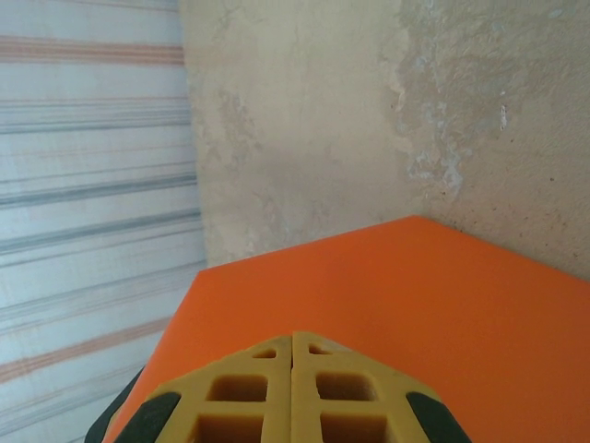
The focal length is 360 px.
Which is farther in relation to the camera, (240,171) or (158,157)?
(158,157)

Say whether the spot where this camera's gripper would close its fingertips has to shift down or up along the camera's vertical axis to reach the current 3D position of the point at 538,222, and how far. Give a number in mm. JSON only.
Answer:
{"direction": "up", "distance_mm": 32}

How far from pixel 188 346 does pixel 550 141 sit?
0.596 feet

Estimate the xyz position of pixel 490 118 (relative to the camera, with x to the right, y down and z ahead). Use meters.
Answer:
(0.105, -0.053, 0.190)

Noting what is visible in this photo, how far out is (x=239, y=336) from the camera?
130mm

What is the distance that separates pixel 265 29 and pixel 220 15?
0.126 metres

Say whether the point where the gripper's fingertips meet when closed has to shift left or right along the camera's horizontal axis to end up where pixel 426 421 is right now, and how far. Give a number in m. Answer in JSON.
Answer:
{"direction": "right", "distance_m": 0.020}

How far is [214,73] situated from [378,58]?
0.328 metres

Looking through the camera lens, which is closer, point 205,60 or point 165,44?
point 205,60

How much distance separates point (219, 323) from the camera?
0.138 m

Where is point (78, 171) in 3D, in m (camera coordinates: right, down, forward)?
(-0.364, -0.082, 0.612)

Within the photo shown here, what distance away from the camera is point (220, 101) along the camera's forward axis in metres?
0.511

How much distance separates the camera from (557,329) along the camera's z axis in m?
0.132

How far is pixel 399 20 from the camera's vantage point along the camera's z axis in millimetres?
228

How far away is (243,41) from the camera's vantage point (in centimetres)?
41.8

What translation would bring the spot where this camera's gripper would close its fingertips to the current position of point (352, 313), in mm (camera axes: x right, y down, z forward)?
(23, 3, 48)

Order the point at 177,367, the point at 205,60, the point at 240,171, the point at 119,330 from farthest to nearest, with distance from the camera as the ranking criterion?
1. the point at 119,330
2. the point at 205,60
3. the point at 240,171
4. the point at 177,367

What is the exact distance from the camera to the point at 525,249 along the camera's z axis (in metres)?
0.188

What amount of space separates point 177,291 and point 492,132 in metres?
0.694

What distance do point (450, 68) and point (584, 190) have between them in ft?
0.309

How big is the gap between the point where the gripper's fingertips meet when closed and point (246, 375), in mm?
24

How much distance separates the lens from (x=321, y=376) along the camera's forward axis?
71 millimetres

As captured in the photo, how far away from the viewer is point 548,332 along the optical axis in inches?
5.15

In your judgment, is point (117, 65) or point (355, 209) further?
point (117, 65)

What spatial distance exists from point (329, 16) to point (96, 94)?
47.6 cm

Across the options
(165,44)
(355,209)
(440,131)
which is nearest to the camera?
(440,131)

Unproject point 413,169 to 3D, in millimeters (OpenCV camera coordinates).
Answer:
(80, -33, 241)
